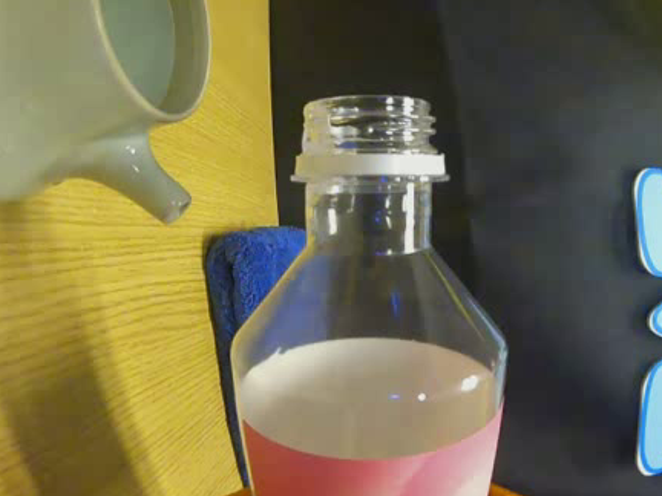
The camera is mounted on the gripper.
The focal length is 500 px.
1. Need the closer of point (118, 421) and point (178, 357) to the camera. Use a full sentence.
Looking at point (118, 421) and point (178, 357), the camera sits closer to point (118, 421).
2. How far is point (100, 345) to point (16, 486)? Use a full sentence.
The distance separating point (100, 345) and point (16, 486) is roughly 8.4 cm.
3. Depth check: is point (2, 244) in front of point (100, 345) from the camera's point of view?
Yes
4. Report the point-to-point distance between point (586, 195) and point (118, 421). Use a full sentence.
The distance of point (586, 195) from point (118, 421) is about 41.2 cm.
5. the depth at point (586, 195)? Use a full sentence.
The z-distance from the camera to point (586, 195) is 39.7 cm.
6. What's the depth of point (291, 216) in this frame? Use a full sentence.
The distance from the camera to point (291, 216) is 44.9 cm.
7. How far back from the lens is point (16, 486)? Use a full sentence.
Along the camera's viewing axis, point (16, 486) is 12.3 cm out.
